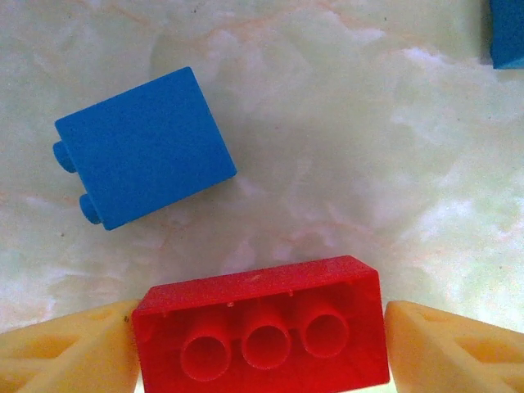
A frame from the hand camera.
Question: Reading the image from right to left, which do you come to first, the blue brick at (146, 147) or the red lego at (291, 327)?
Answer: the red lego

Question: Which side of the photo is the blue brick at (146, 147) on, left or right?
Answer: left

